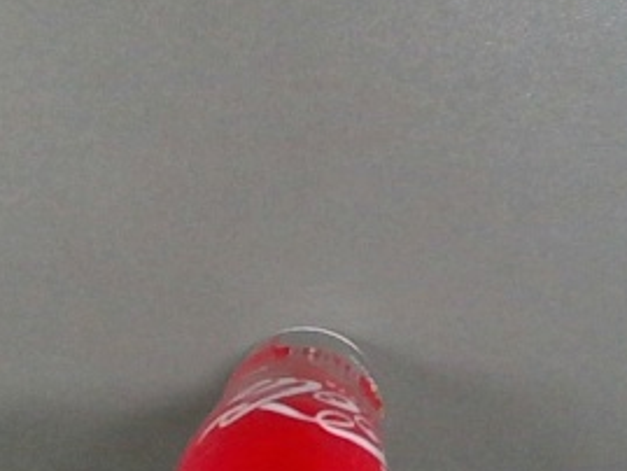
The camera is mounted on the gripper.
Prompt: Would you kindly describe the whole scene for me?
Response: A shiny red drink container with white cursive lettering pokes into view at the bottom of the picture. The rest of the view is a plain grey surface with soft shadows beside the container.

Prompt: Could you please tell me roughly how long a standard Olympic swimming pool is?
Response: 50 metres

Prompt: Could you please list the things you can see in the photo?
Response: A red can-like drink container, a grey surface

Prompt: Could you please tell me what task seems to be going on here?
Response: It may be that the red drink container is about to be picked up or moved, though no action is clearly visible.

Prompt: Report the point-to-point distance between the point @ <285, 469> and point <353, 162>.
Response: 15.1 centimeters

